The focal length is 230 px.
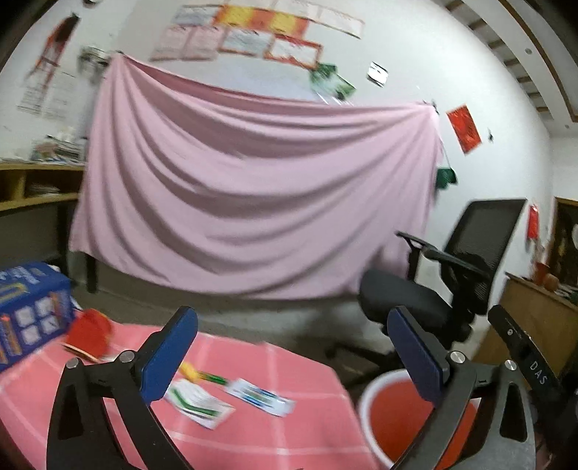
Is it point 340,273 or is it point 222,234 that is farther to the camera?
point 340,273

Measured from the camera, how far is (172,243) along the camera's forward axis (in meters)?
0.92

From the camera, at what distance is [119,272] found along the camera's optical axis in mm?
974

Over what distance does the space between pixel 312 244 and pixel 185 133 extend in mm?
783

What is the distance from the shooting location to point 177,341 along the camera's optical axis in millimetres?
80

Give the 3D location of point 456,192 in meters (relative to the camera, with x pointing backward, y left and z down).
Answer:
(-1.180, -1.110, -0.293)

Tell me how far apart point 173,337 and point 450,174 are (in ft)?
4.48

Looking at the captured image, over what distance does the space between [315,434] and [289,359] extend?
0.15 metres

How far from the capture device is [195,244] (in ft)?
3.06

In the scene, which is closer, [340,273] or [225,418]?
[225,418]

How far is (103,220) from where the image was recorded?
793 mm

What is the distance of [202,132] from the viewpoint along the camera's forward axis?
0.88 meters

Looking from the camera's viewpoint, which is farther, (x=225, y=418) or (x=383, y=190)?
(x=383, y=190)

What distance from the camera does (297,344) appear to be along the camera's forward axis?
3.653 ft

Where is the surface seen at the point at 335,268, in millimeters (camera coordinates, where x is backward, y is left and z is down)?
(-1079, -228, 162)

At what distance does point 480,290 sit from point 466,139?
123.0cm

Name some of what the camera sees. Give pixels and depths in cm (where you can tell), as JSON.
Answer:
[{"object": "white-and-green wrapper", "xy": [199, 402], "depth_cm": 19.0}, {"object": "flat white-and-blue packet", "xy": [261, 397], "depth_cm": 22.8}, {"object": "black mesh office chair", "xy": [455, 286]}, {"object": "draped pink sheet", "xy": [252, 201], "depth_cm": 95.4}, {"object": "pink checked cloth", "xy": [252, 437]}, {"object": "blue cardboard box", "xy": [27, 316]}]

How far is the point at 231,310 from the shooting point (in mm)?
1112
